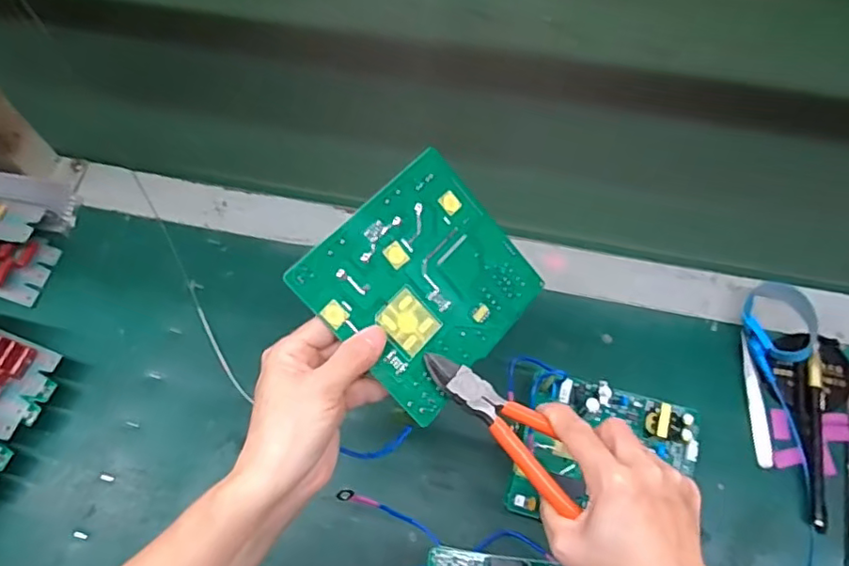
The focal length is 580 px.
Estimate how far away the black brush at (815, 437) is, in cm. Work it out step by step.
Edge pixels: (812, 344), (817, 532)
Real size across the view ≈ 15.2 cm
Size in pixels = √((817 − 812)² + (532 − 344)²) = 188 px
Depth = focal length × real size ÷ size in pixels = 580 × 15.2 ÷ 188 = 46.9 cm
